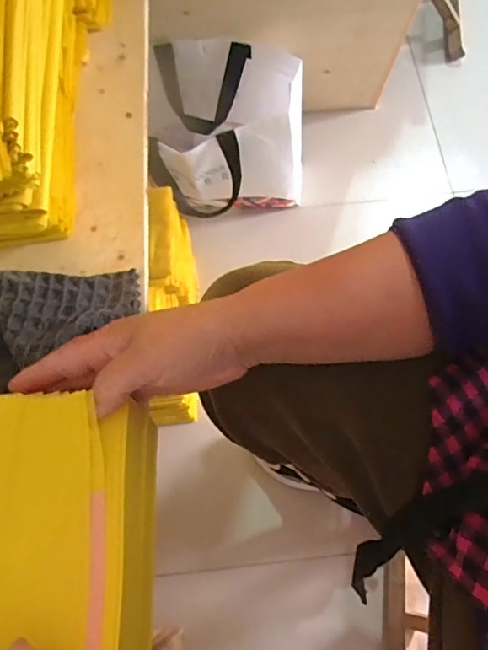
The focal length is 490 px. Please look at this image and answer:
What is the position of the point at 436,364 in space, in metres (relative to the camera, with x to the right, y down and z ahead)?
(0.134, 0.028, 0.334)

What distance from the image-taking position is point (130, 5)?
568 mm

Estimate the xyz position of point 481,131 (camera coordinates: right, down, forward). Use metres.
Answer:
(0.607, -0.494, 1.230)

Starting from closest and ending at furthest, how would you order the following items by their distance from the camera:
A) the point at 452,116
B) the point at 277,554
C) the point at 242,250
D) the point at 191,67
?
1. the point at 277,554
2. the point at 191,67
3. the point at 242,250
4. the point at 452,116

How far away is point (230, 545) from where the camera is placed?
2.332 feet

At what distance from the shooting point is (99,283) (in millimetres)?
412

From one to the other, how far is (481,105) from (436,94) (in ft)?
0.47

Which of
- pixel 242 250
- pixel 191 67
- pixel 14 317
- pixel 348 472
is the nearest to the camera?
pixel 348 472

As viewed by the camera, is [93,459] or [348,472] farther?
[348,472]

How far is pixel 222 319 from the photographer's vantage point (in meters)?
0.30

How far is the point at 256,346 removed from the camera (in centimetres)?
30.6

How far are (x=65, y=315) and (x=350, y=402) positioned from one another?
0.753 feet

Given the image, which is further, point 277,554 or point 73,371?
point 277,554

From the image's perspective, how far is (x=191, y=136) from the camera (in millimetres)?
937

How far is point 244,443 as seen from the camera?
41.0 cm

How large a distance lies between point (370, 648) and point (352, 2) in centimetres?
90.7

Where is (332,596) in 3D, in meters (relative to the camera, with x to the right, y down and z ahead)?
(0.125, 0.382, 0.676)

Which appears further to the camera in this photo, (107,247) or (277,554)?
(277,554)

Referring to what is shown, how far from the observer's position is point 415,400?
0.34 metres

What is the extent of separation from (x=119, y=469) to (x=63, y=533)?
45mm

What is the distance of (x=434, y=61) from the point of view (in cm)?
107.9

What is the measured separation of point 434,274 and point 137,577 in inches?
10.18

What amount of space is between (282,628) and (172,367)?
560 mm
